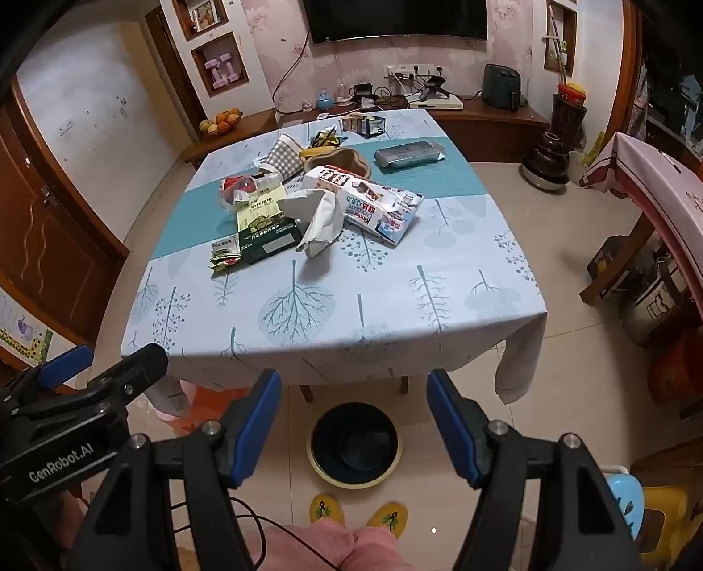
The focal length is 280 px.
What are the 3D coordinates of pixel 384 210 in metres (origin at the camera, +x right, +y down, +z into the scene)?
(0.043, -0.099, 0.349)

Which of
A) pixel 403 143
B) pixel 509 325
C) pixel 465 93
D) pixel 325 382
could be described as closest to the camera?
pixel 509 325

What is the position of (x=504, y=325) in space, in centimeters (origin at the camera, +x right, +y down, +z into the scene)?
(18.0, 4.5, 28.3)

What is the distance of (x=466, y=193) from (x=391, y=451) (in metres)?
0.736

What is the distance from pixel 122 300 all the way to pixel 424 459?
195.8 centimetres

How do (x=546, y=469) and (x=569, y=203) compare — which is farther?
(x=569, y=203)

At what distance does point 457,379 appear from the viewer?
0.840 m

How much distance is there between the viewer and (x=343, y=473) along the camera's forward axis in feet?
2.077

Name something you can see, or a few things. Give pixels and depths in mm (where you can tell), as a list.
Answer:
- small green sachet [226,258]: 367 mm
- white Kinder wrapper [375,206]: 351 mm
- brown scalloped bowl [339,159]: 438 mm
- checked paper cup [286,157]: 466 mm
- table [442,316]: 292 mm
- clear plastic wrapper [241,186]

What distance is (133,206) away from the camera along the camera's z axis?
177.9 centimetres

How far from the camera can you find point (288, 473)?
2.437 feet

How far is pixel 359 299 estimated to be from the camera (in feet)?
1.054

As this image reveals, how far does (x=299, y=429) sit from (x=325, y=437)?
0.643 feet

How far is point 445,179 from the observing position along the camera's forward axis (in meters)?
0.429

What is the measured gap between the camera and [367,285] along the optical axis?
0.329m

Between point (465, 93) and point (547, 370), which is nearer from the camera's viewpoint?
point (547, 370)

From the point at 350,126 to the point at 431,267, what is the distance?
1.489ft

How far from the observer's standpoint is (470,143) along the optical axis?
138.9 centimetres
